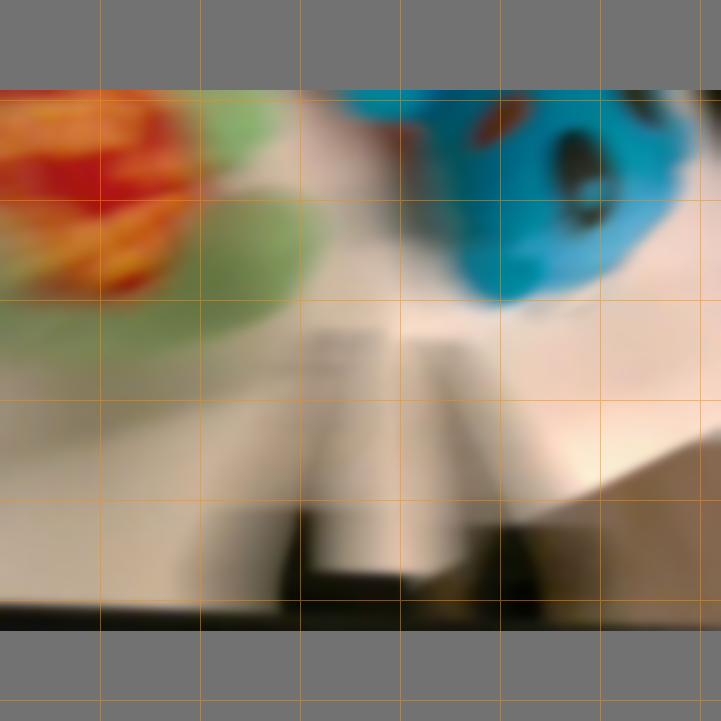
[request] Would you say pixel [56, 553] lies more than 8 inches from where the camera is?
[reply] No.
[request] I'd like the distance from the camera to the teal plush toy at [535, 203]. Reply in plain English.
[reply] Close to 7.2 inches.
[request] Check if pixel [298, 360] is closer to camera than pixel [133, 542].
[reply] No.
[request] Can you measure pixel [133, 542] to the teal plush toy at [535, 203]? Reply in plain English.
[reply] Around 7.3 inches, point to point.
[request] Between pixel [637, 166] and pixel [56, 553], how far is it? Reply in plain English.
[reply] roughly 9.6 inches
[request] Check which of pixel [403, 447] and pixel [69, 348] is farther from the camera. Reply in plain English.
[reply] Pixel [403, 447] is deeper.
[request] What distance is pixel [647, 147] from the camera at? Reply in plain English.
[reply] Its depth is about 7.3 inches.
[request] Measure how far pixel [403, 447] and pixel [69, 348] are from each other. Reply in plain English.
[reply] Around 5.2 inches.
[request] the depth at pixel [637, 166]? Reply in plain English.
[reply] I'd estimate 7.2 inches.
